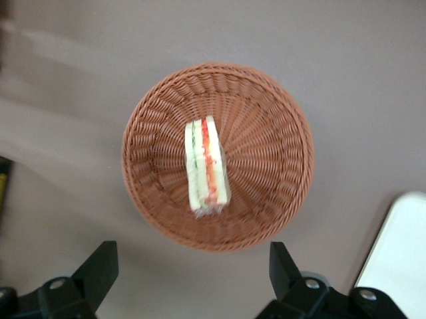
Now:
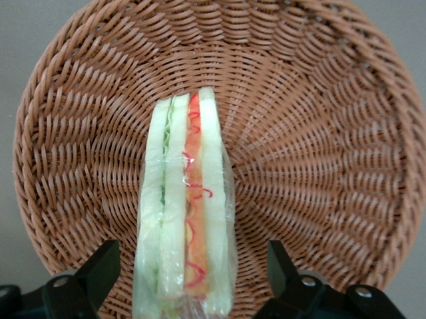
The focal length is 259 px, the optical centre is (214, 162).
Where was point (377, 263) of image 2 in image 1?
[296, 191]
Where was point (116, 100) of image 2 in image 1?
[164, 124]
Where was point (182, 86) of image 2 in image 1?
[197, 115]
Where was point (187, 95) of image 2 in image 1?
[200, 120]
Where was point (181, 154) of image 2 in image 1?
[201, 147]
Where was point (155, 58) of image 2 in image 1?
[182, 102]
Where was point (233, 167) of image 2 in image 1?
[226, 152]
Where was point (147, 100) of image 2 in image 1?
[180, 123]
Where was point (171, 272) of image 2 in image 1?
[203, 190]
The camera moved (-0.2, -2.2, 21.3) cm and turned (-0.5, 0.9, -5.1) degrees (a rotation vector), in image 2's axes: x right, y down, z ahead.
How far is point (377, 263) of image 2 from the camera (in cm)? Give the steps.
Same point in image 1: (296, 191)
Lens distortion: small
Without the rotation = (296, 191) rotated by (0.5, -0.9, 5.1) degrees = (289, 196)
Shift in x = 289 - 377 = -88 px
Pixels from centre = 289 - 214 = 75 px
Depth = (focal length * move right - pixels from centre * move ahead) / shift = (259 * (-0.2) - 75 * 21.3) / (-88) = (-51.8 - 1597.5) / (-88) = -1649.3 / (-88) = 18.7 cm
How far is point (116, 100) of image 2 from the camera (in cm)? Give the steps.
Same point in image 1: (164, 124)
Lens distortion: small
Without the rotation = (164, 124) rotated by (0.5, -0.9, 5.1) degrees = (163, 117)
Shift in x = 163 - 116 = 47 px
Pixels from centre = 163 - 214 = -51 px
Depth = (focal length * move right - pixels from centre * move ahead) / shift = (259 * (-0.2) - (-51) * 21.3) / 47 = (-51.8 - (-1086.3)) / 47 = 1034.5 / 47 = 22.0 cm
